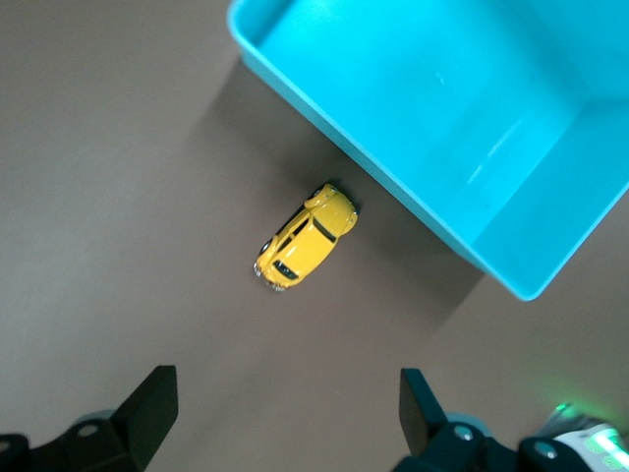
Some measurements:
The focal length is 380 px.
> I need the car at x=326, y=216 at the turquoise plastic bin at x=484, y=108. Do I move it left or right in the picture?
Right
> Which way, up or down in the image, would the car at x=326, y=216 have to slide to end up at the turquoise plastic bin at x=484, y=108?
Up
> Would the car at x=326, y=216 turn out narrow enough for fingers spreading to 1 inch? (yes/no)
No
